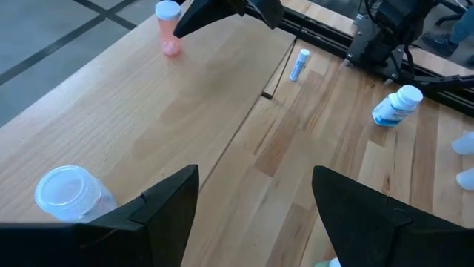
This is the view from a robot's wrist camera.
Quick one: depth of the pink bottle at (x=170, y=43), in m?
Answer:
Approximately 0.30 m
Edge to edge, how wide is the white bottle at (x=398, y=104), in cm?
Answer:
Approximately 5 cm
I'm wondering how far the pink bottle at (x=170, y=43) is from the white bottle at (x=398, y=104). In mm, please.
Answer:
Approximately 409 mm
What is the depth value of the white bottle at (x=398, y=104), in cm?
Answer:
Approximately 44 cm
